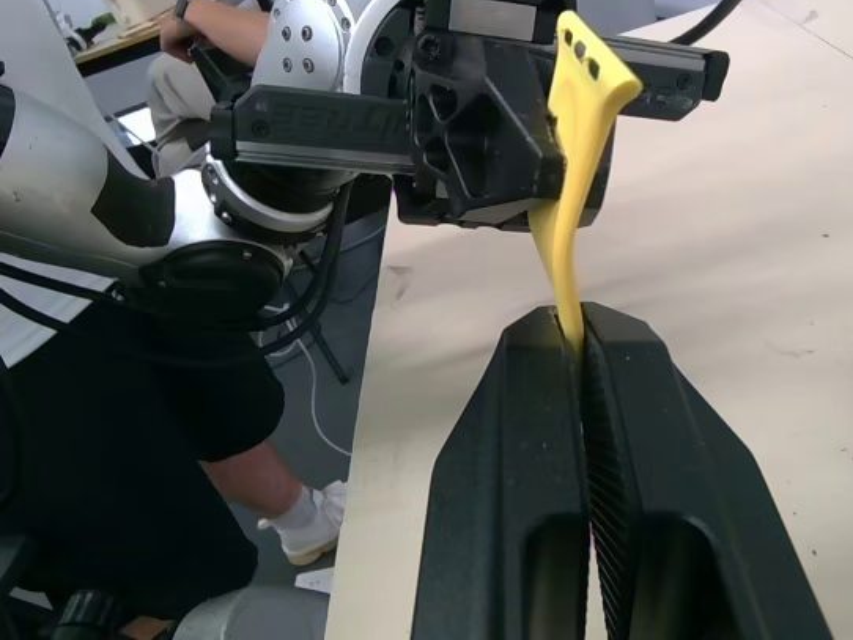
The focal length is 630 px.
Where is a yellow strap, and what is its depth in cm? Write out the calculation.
Pixel: (595, 85)
Edges: (561, 325), (602, 41)
Span in pixels = √((602 − 561)² + (325 − 41)²) = 287 px
Physical span ≈ 3.7 cm
Distance from the camera = focal length × physical span ÷ span in pixels = 630 × 3.7 ÷ 287 = 8.1 cm
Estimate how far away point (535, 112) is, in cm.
10.3
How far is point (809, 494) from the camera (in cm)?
24.0
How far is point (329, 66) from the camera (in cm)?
24.4
